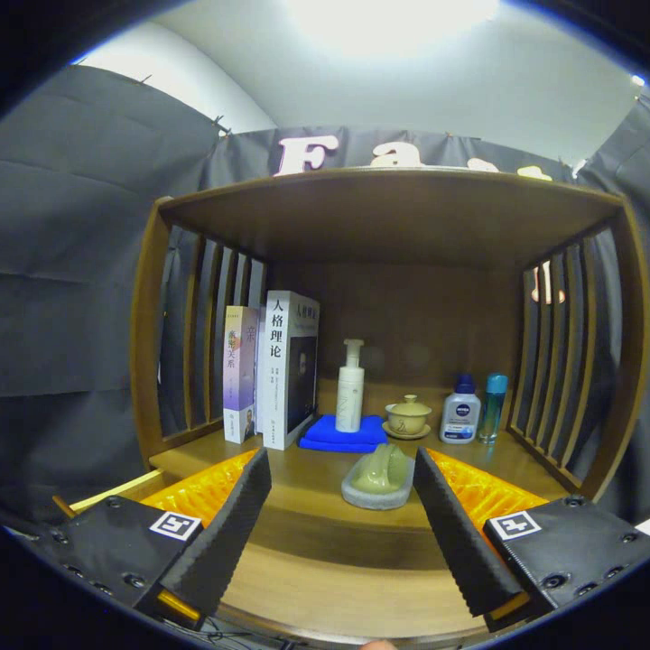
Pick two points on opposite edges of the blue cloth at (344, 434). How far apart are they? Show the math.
Real span ≈ 12.6 cm
Edges: (305, 434), (385, 434)
Span in the image = 385 − 305 = 80 px
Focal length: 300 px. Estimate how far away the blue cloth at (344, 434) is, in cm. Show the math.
Depth = focal length × real span / span in the image = 300 × 12.6 / 80 = 47.2 cm
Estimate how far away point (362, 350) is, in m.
0.590
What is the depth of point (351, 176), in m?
0.254
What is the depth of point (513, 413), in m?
0.498
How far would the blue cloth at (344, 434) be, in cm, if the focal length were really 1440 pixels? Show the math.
Depth = focal length × real span / span in the image = 1440 × 12.6 / 80 = 226.8 cm
